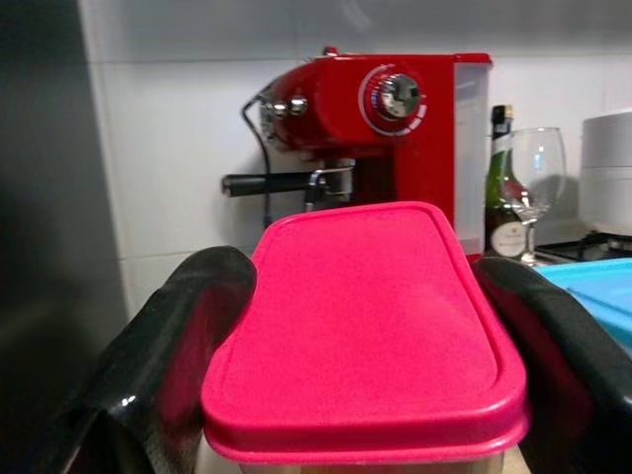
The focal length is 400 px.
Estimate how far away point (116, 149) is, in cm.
57.0
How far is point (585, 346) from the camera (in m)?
0.061
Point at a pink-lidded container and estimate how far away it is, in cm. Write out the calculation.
Location: (369, 359)
Edge pixels: (226, 340), (508, 337)
Apparent size = √((508 − 226)² + (340 − 337)²) = 282 px
Actual size ≈ 5.5 cm
Depth = focal length × actual size ÷ apparent size = 400 × 5.5 ÷ 282 = 7.8 cm
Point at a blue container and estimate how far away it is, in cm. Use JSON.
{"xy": [599, 283], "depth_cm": 24.8}
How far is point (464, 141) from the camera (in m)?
0.448
